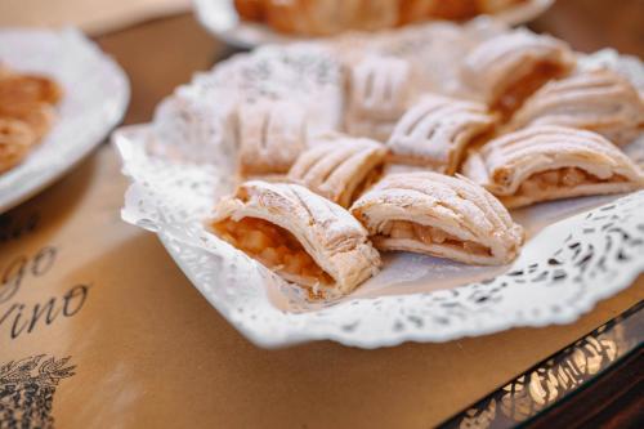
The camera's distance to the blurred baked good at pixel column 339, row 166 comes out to 51.2 cm.
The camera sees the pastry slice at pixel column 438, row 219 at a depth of 45.7 cm.
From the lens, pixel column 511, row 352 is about 43.8 cm away.
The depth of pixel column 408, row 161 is 53.2 cm.
